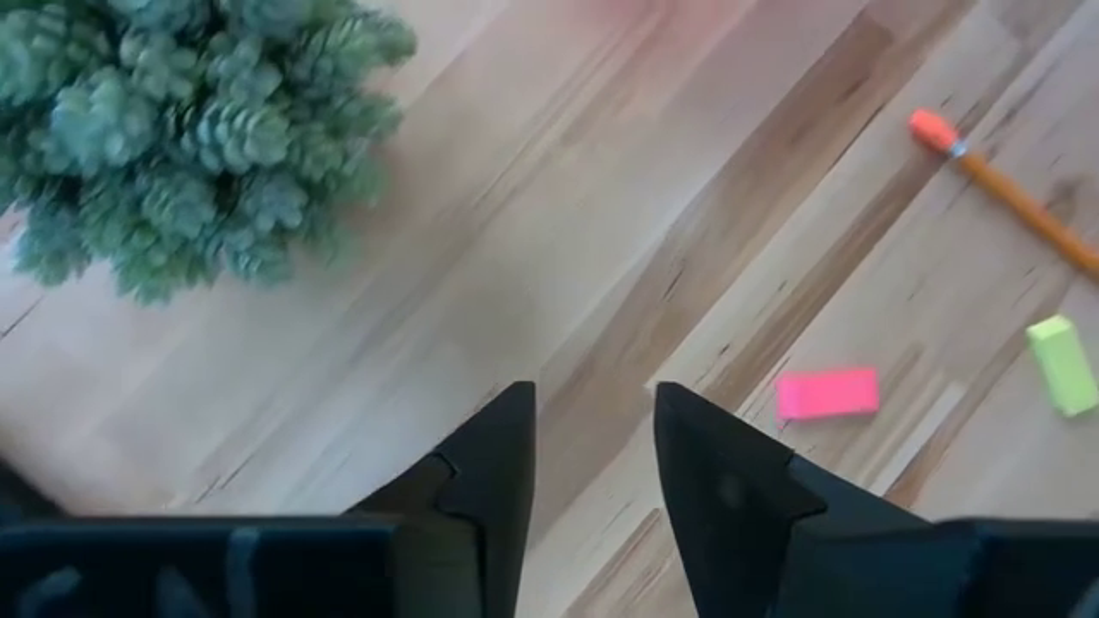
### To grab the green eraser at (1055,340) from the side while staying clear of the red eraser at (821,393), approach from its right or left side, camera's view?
right

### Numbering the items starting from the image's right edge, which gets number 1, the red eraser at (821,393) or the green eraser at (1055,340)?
the green eraser

